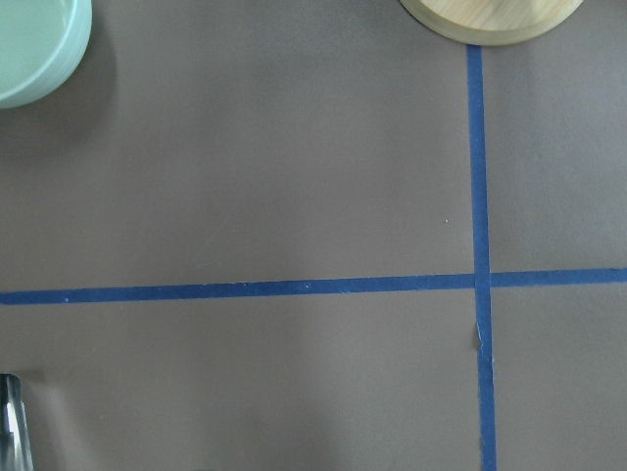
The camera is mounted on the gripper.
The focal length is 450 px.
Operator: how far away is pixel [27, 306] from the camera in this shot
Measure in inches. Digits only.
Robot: 13
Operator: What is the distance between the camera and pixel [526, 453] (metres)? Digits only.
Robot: 0.31
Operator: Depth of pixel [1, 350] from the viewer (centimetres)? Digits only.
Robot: 32
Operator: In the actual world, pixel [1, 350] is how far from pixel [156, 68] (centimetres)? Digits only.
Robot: 23
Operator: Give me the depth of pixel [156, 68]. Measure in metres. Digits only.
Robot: 0.32
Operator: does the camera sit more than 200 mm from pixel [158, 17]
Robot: yep
